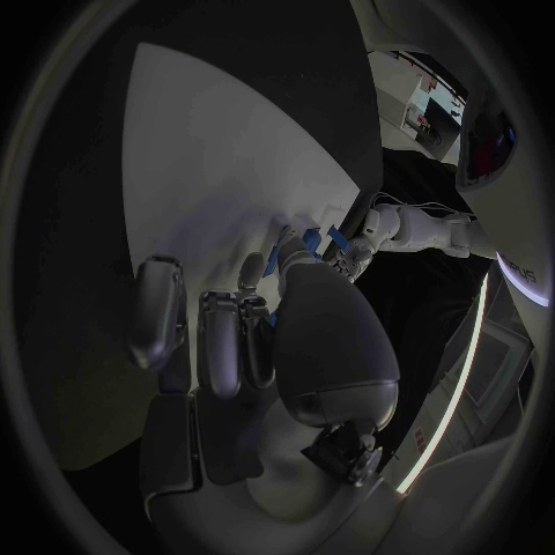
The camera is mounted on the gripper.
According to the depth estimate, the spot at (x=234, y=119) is 61 mm from the camera.
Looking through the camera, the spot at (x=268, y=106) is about 69 mm away.
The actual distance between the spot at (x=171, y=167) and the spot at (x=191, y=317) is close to 110 mm.
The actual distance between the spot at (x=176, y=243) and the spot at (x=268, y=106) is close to 83 mm.
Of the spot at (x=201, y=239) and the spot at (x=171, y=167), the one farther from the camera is the spot at (x=201, y=239).
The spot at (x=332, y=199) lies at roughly 212 mm from the camera.
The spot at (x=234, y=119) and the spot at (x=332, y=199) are 188 mm apart.
